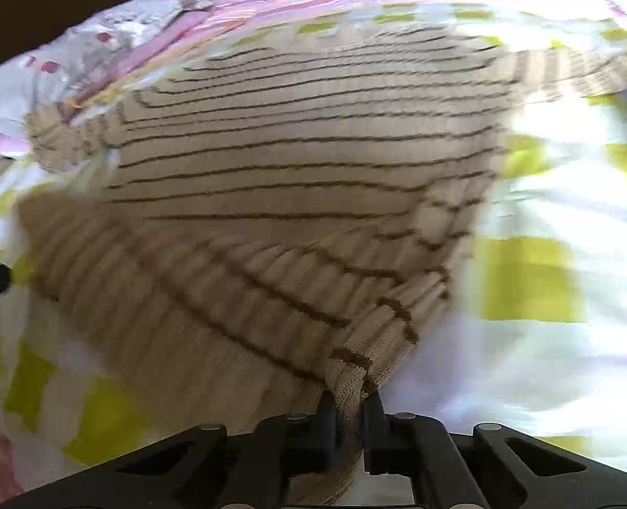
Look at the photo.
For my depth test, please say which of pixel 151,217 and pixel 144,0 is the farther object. pixel 144,0
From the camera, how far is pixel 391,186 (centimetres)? 23.6 centimeters
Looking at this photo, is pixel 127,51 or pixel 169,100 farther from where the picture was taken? pixel 127,51
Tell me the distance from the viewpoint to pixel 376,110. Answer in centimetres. 29.6 centimeters
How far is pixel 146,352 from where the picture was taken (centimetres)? 18.2 centimeters
